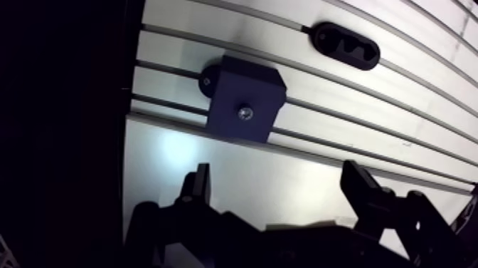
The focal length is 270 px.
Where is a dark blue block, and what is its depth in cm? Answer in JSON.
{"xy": [245, 100], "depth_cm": 29.7}
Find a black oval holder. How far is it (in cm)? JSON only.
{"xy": [347, 44], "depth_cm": 30.4}
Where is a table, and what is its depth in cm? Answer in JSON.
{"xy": [398, 135], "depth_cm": 40.6}
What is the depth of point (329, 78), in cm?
36.1
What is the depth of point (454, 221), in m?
0.519
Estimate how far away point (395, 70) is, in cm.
34.8
